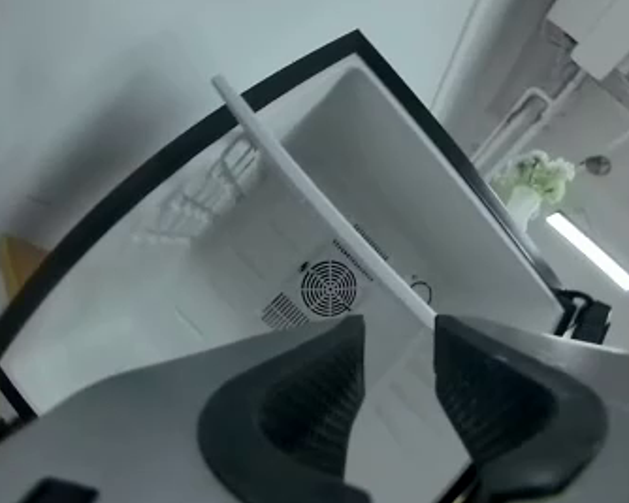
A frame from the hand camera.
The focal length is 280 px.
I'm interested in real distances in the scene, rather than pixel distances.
the point at <586, 136> to the point at <394, 360> straight line:
3.03 m
far object the point at <394, 360> vs the point at <498, 100>:
the point at <498, 100>
depth of the point at <353, 57>:
0.22 m
measured depth of the point at <611, 125>:
1.43 m
farther item, the point at <586, 136> vs the point at <317, 16>:
the point at <586, 136>
